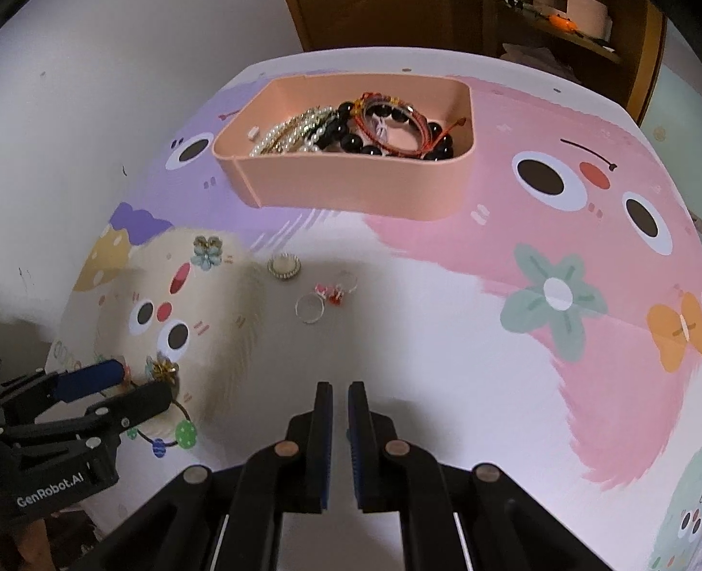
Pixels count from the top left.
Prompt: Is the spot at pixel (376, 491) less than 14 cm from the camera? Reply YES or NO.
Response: YES.

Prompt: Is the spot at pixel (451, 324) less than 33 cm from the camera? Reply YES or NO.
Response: YES.

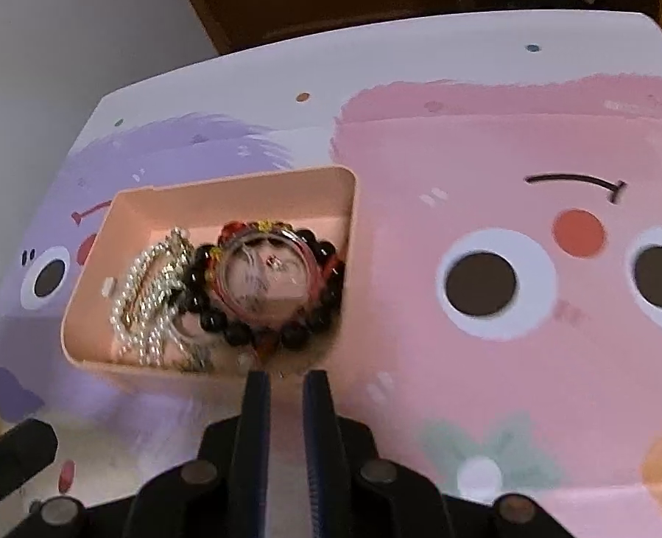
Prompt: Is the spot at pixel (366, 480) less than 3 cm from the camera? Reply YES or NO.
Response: NO.

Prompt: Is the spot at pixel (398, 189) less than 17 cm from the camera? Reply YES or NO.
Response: NO.

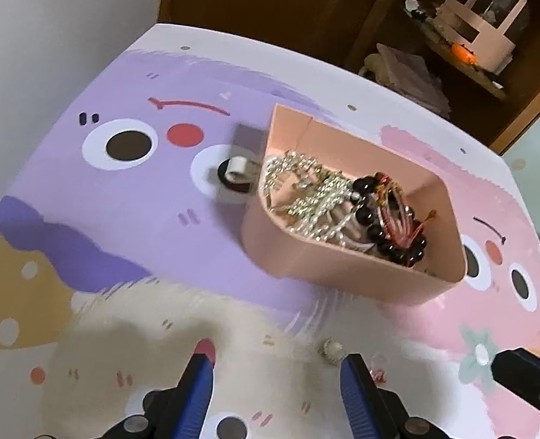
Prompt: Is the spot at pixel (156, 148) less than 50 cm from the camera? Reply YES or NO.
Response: YES.

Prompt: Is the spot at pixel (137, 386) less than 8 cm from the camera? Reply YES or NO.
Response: NO.

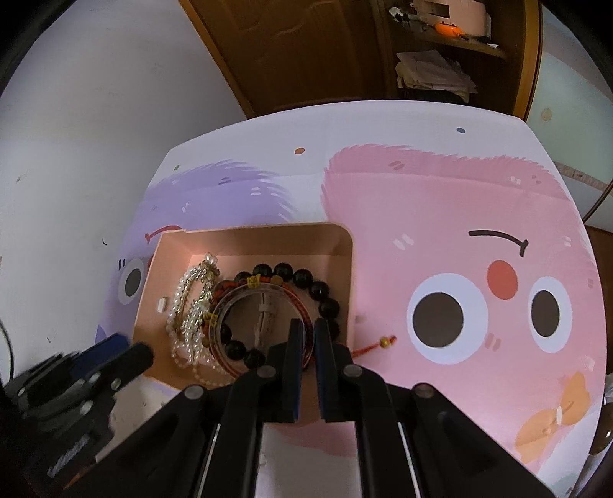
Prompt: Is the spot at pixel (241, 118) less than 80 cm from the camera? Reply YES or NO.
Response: NO.

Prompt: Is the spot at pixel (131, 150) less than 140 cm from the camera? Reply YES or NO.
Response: YES.

